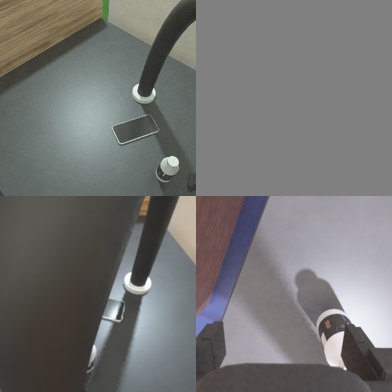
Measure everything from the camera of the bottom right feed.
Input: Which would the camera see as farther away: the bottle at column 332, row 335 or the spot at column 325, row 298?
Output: My answer is the spot at column 325, row 298.
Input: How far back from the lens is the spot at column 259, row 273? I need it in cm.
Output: The spot at column 259, row 273 sits about 25.9 cm away.
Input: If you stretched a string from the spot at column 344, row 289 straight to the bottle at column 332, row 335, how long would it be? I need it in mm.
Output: 76 mm
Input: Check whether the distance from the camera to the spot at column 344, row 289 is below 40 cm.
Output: Yes.
